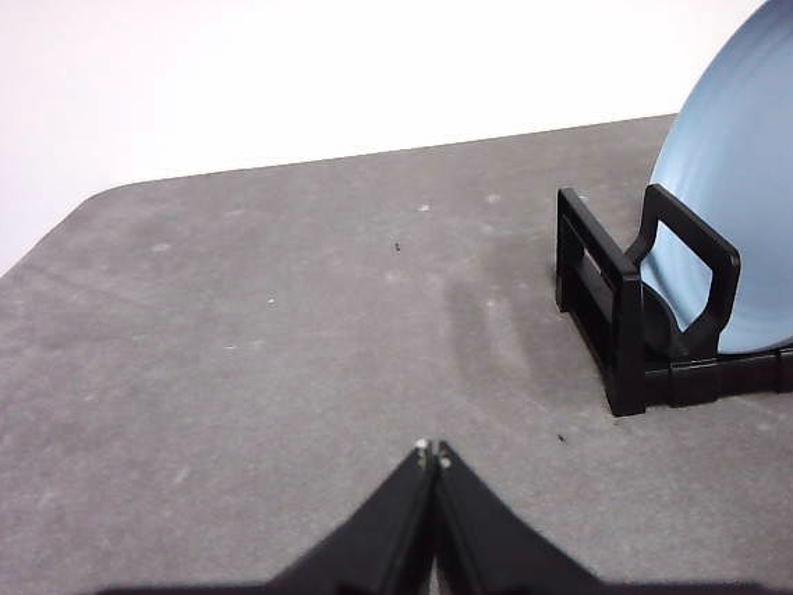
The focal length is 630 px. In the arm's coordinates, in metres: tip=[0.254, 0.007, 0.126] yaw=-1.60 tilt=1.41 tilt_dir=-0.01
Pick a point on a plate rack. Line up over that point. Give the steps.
Plate rack: pixel (632, 314)
Spot straight below the gripper: below the image
Offset right in the image ≈ 0.087 m
Offset up in the image ≈ 0.155 m
Image right, in the arm's axes = (cos(yaw), sin(yaw)) = (cos(-1.60), sin(-1.60)) = (-0.029, -1.000)
Image up, in the arm's axes = (-sin(yaw), cos(yaw)) = (1.000, -0.029)
Move = offset right × image right + offset up × image up = 0.087 × (-0.029, -1.000) + 0.155 × (1.000, -0.029) = (0.152, -0.091) m
Goal = tip + move = (0.254, 0.007) + (0.152, -0.091) = (0.406, -0.084) m
Distance to move = √(0.152² + (-0.091)²) = 0.177 m
Lined up already (within 0.02 m)? 0.177 ≥ 0.02, so no
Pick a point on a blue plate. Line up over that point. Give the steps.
Blue plate: pixel (771, 183)
Spot straight below the gripper: below the image
Offset right in the image ≈ 0.183 m
Offset up in the image ≈ 0.240 m
Image right, in the arm's axes = (cos(yaw), sin(yaw)) = (cos(-1.60), sin(-1.60)) = (-0.029, -1.000)
Image up, in the arm's axes = (-sin(yaw), cos(yaw)) = (1.000, -0.029)
Move = offset right × image right + offset up × image up = 0.183 × (-0.029, -1.000) + 0.240 × (1.000, -0.029) = (0.235, -0.190) m
Goal = tip + move = (0.254, 0.007) + (0.235, -0.190) = (0.489, -0.183) m
Distance to move = √(0.235² + (-0.190)²) = 0.302 m
Lined up already (within 0.02 m)? 0.302 ≥ 0.02, so no
